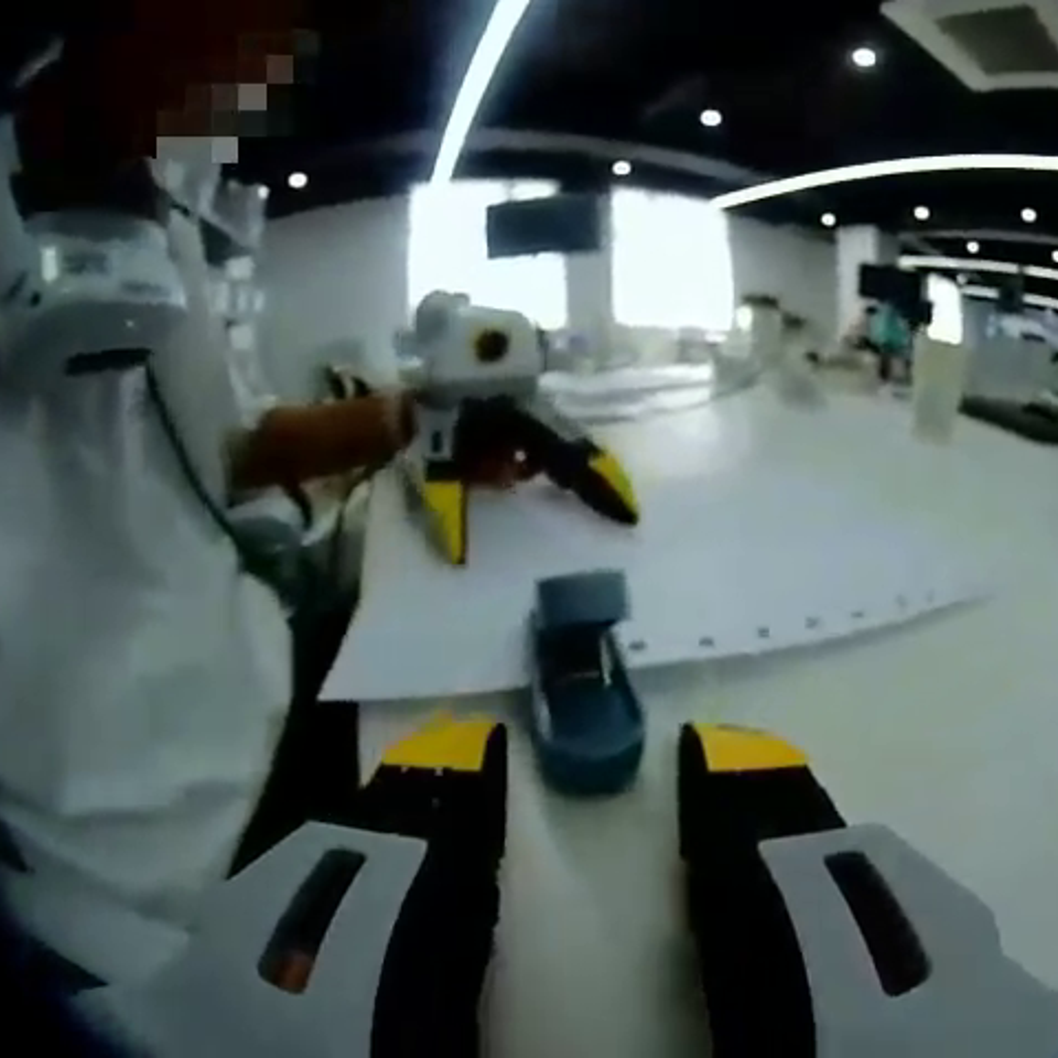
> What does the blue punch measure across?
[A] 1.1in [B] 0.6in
[A] 1.1in
